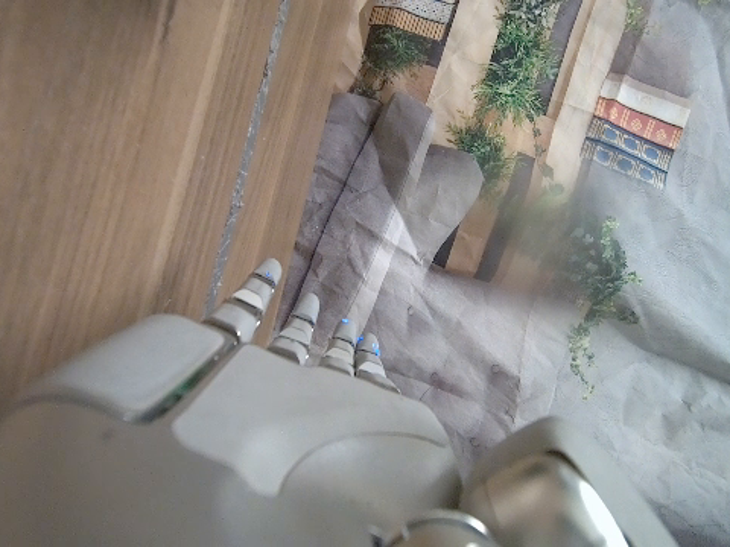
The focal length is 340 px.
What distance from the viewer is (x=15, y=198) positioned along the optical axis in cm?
10.8

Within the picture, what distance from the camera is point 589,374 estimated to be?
1.786ft

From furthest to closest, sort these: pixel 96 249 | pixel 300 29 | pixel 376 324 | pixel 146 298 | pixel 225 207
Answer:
pixel 376 324
pixel 300 29
pixel 225 207
pixel 146 298
pixel 96 249

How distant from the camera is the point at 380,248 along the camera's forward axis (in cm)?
54.2

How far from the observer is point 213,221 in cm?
24.4

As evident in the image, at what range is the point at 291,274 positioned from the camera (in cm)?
52.1

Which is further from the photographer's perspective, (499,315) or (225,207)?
(499,315)

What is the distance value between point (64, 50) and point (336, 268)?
0.420 metres

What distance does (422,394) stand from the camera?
1.705 ft

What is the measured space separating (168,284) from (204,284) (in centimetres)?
4.8

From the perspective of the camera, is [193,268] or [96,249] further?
[193,268]

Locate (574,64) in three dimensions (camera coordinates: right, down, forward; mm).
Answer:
(330, -305, 551)

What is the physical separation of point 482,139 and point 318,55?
0.870ft

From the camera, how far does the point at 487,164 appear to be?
0.523 metres

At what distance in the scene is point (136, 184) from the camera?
0.160m

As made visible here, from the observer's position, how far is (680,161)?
544mm

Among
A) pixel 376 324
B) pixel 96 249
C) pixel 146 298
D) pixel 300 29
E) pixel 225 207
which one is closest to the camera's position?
pixel 96 249

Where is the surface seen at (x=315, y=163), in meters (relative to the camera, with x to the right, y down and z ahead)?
(-0.077, -0.157, 0.533)

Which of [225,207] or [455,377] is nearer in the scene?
[225,207]

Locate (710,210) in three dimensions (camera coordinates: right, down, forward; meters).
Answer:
(0.546, -0.091, 0.545)

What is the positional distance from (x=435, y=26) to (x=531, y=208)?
0.302 metres

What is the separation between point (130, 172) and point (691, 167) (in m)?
0.740

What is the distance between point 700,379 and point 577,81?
0.483m
